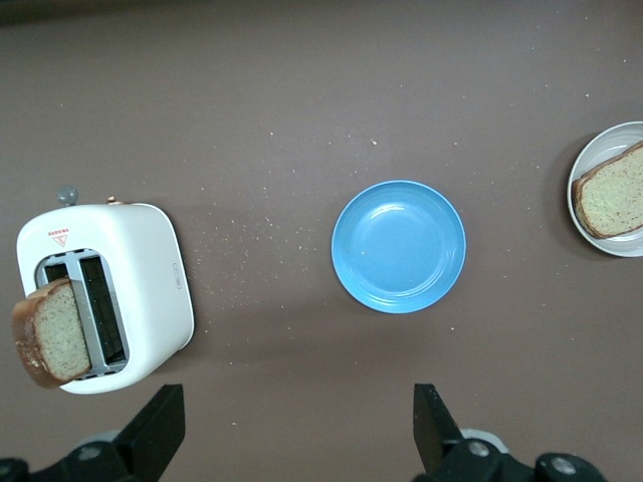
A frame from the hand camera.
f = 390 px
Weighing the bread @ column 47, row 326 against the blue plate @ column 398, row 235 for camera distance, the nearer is the bread.
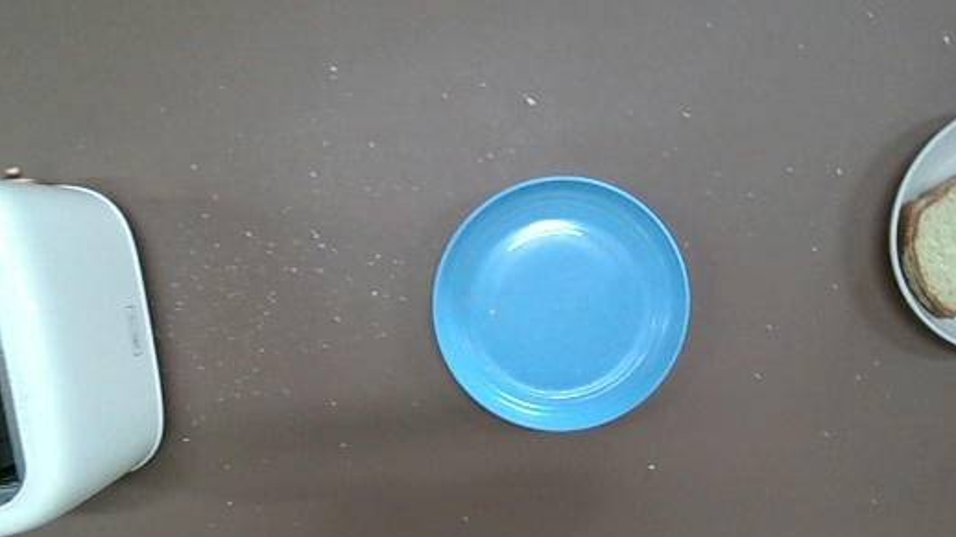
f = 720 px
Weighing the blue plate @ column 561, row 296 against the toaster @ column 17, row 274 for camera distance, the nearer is the toaster.
